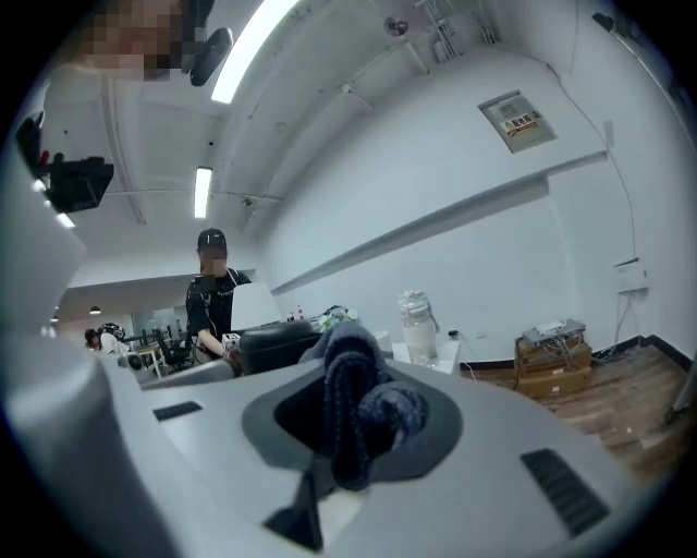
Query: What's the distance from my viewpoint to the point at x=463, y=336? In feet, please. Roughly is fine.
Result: Estimated at 4 feet.
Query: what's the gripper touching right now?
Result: something dark blue and fuzzy, like fabric
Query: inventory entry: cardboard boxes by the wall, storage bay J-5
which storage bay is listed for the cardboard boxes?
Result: the cardboard boxes are listed under bay J-5.
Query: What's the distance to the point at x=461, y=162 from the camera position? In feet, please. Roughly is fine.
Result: That's 3 feet.
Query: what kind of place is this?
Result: it's an indoor room with white walls, a wood-look floor and long ceiling lights, like an office or workshop.
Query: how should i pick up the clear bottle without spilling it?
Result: keep it upright and grip it gently
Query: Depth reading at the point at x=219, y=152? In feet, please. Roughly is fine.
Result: I'd estimate 5 feet.
